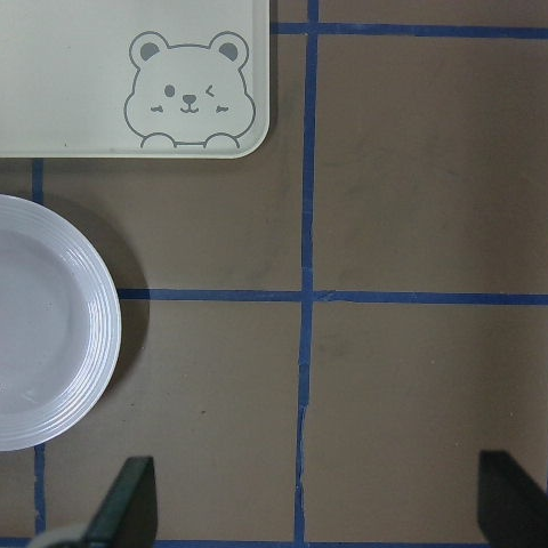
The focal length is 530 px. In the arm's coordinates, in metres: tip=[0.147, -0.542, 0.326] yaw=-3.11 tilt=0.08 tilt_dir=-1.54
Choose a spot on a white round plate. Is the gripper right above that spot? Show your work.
White round plate: at (14, 328)
Going straight down, the gripper lands at: (288, 333)
Offset right in the image ≈ -0.250 m
Offset up in the image ≈ 0.009 m
Image right, in the arm's axes = (cos(yaw), sin(yaw)) = (cos(-3.11), sin(-3.11)) = (-1.000, -0.032)
Image up, in the arm's axes = (-sin(yaw), cos(yaw)) = (0.032, -1.000)
Move = offset right × image right + offset up × image up = -0.250 × (-1.000, -0.032) + 0.009 × (0.032, -1.000) = (0.250, -0.001) m
Goal = tip + move = (0.147, -0.542) + (0.250, -0.001) = (0.397, -0.543) m
Distance to move = √(0.250² + (-0.001)²) = 0.250 m
Lined up (within 0.02 m)? 0.250 ≥ 0.02, so no
